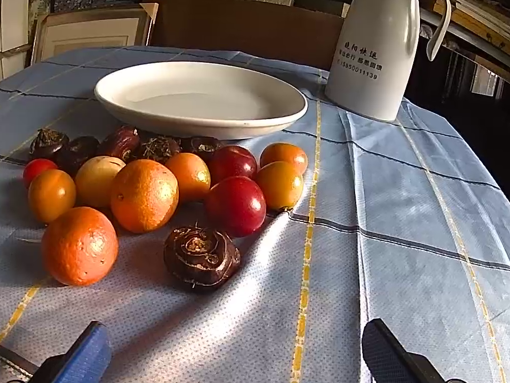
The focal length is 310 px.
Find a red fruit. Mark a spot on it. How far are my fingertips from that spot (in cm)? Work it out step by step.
Where the fingertips would meet: pixel (241, 321), depth ≈ 12.9 cm
Red fruit: pixel (235, 202), depth ≈ 19.4 cm
Forward = object depth - fingertip depth = 19.4 - 12.9 = 6.5 cm
Right of the fingertips ≈ -0.3 cm
Down from the fingertips ≈ -5.7 cm
Straight-line distance = √(forward² + right² + down²) = √(6.5² + (-0.3)² + (-5.7)²) = 8.7 cm
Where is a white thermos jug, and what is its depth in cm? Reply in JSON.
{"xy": [375, 53], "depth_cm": 39.1}
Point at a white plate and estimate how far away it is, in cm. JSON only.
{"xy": [181, 99], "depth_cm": 37.3}
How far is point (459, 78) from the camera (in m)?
1.739
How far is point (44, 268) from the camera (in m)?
0.166
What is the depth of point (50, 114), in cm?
32.7
